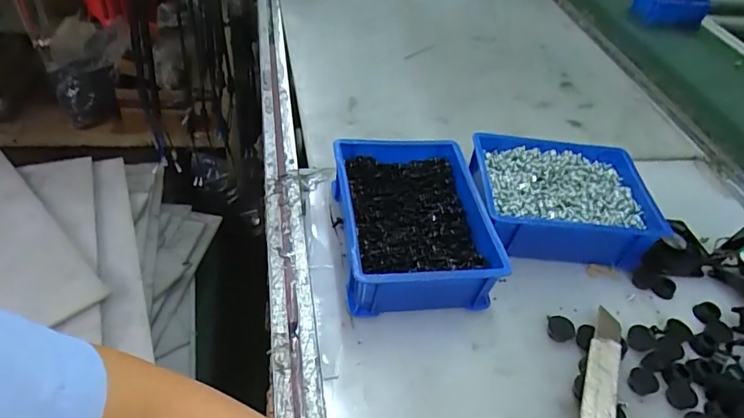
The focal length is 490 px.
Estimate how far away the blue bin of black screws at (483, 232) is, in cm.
51.4
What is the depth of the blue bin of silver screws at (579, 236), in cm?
57.0
